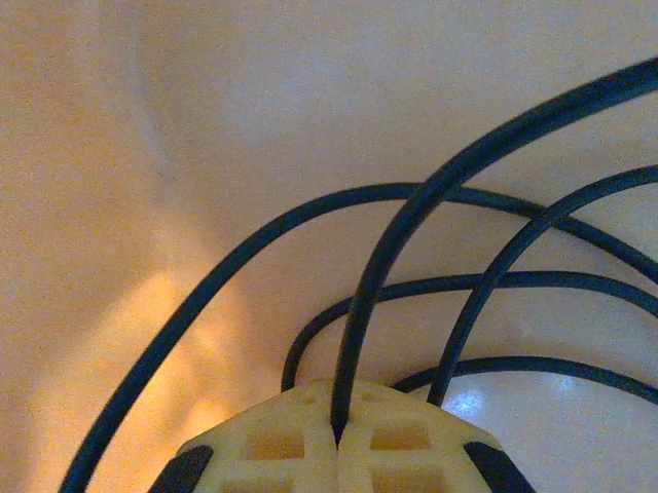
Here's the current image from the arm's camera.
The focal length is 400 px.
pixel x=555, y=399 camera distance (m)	0.094
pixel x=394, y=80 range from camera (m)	0.080
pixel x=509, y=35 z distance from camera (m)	0.075
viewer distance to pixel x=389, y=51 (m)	0.078
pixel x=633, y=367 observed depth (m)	0.089
